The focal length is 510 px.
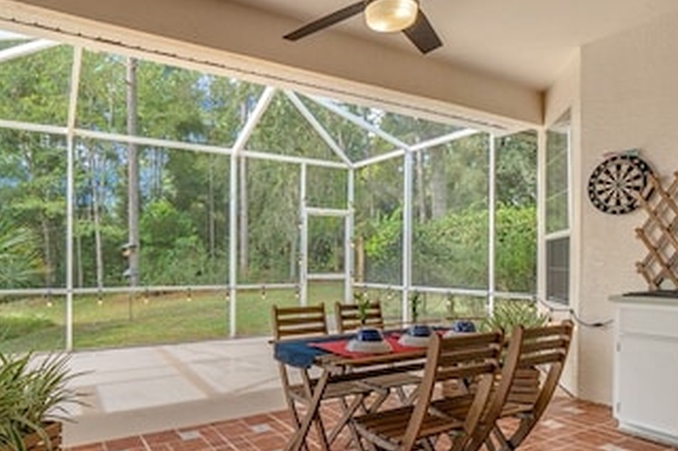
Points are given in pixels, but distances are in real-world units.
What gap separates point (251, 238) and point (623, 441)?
4.34m

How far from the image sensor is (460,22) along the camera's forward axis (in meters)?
3.86

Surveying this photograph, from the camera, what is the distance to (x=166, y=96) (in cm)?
599

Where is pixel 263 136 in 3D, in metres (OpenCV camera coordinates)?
(-0.98, -1.09, 6.45)

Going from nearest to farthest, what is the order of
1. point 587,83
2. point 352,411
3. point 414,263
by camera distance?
point 352,411 < point 587,83 < point 414,263

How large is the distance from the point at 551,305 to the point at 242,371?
116 inches

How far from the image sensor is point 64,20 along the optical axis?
286 cm

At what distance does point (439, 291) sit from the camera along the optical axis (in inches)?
248

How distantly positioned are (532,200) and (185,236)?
3849 mm

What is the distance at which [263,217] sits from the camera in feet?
21.2

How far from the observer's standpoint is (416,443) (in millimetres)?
2021

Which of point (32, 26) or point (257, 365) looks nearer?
point (32, 26)

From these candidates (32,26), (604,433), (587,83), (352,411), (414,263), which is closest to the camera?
(352,411)

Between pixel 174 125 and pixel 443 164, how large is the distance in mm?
3258

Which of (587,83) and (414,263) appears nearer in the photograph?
(587,83)

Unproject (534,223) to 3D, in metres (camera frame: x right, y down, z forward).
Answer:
(1.97, 0.01, 5.44)

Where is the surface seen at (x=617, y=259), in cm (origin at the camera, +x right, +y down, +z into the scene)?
(210, 28, 409)

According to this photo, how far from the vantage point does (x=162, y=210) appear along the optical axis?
19.1ft

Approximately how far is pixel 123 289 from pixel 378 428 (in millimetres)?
4088

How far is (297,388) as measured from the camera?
312 centimetres

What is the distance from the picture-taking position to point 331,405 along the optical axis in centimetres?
391

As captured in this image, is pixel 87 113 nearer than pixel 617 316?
No

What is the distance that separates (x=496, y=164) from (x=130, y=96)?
13.7 feet
